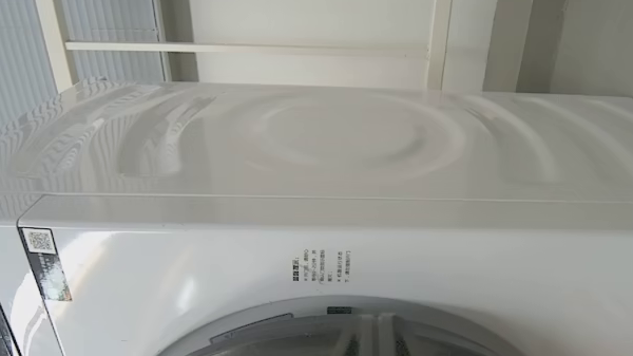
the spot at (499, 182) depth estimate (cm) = 46
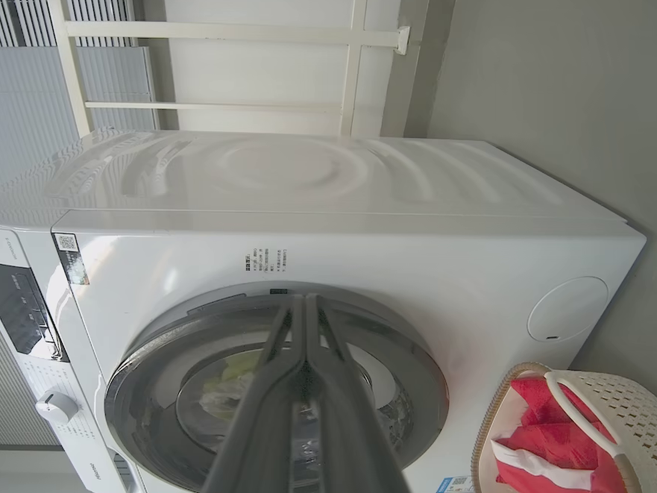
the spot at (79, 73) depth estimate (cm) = 92
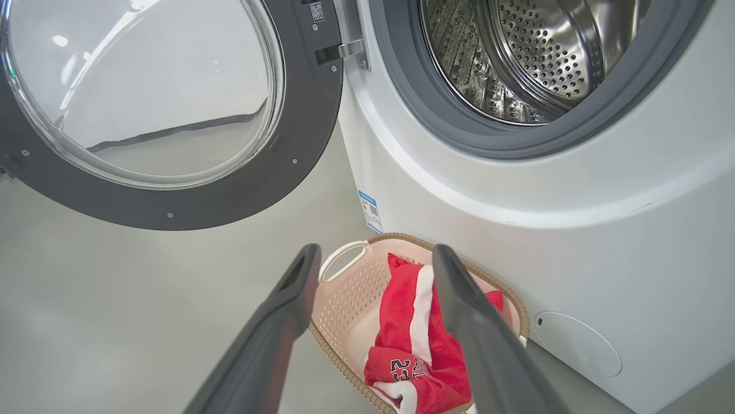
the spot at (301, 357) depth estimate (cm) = 48
